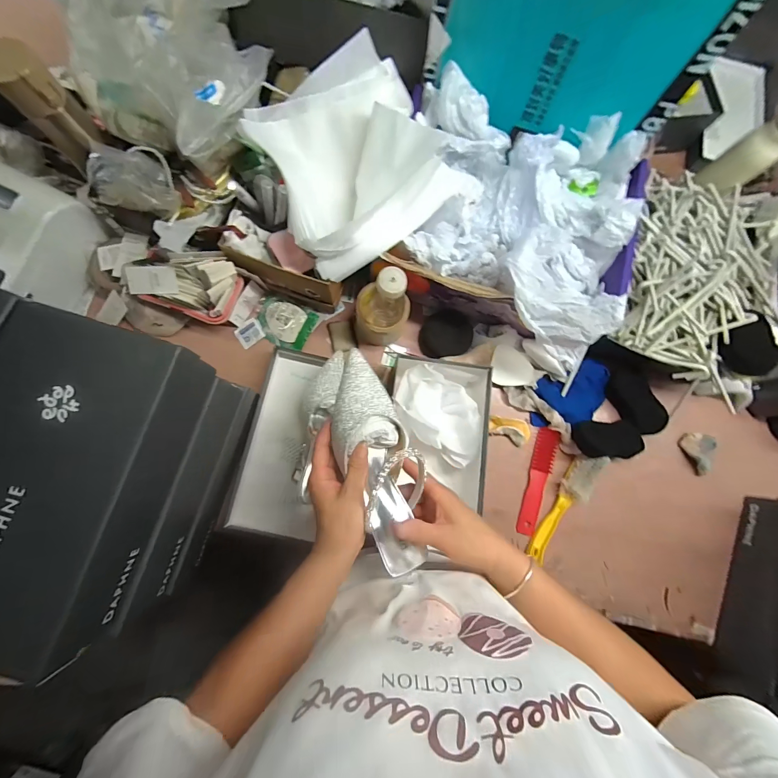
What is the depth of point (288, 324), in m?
0.622
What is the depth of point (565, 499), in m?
0.593
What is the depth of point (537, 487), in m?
0.617
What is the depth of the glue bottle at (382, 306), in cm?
55.8
